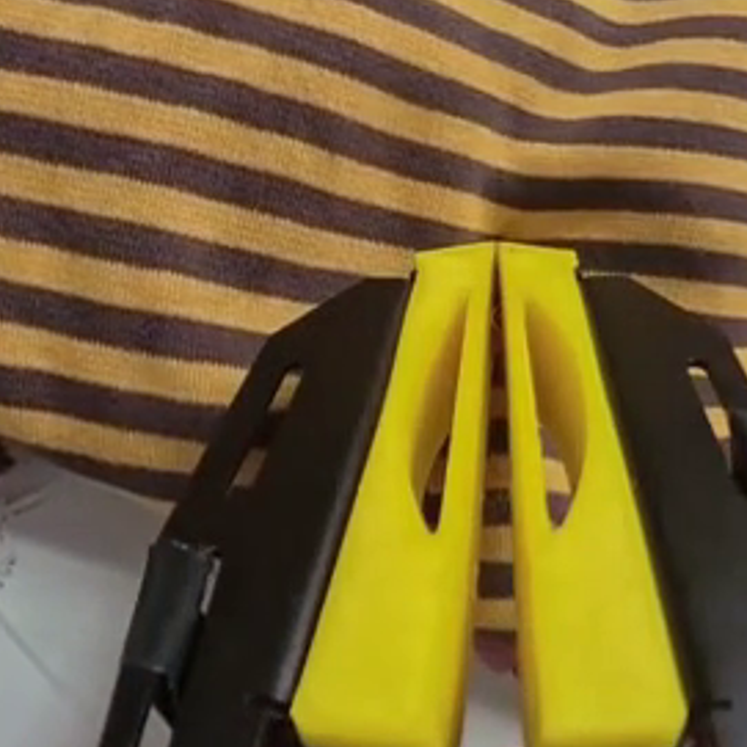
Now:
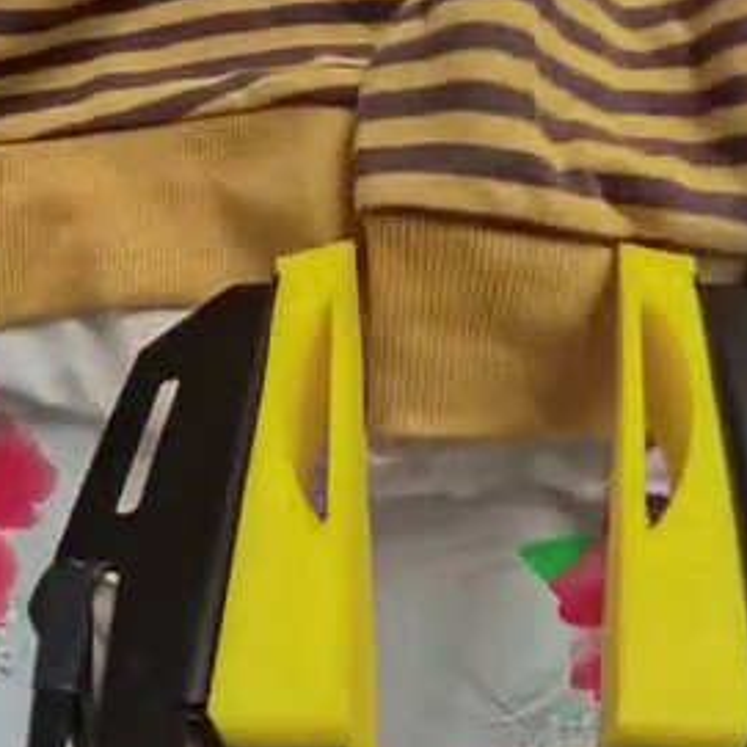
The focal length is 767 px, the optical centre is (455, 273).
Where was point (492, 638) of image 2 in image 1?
out of view
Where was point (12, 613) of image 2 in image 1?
hidden
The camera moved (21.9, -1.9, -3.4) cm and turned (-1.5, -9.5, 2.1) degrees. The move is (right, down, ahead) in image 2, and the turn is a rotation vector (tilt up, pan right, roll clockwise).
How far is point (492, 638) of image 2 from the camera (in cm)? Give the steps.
In image 1: out of view, so can't triangulate
Depth ≈ 19.5 cm
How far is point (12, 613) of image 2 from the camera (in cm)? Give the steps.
In image 1: hidden, so can't triangulate
Depth ≈ 19.5 cm
